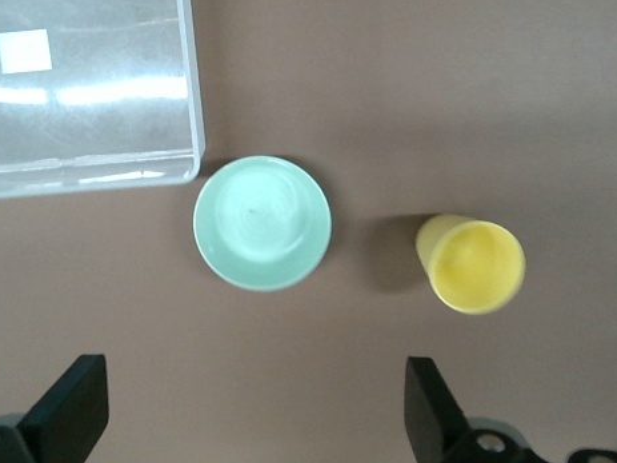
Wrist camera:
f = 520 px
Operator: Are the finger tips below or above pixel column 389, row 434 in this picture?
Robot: above
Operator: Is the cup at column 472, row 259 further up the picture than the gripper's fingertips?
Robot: yes
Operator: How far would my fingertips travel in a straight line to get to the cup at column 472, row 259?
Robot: 35.0 cm
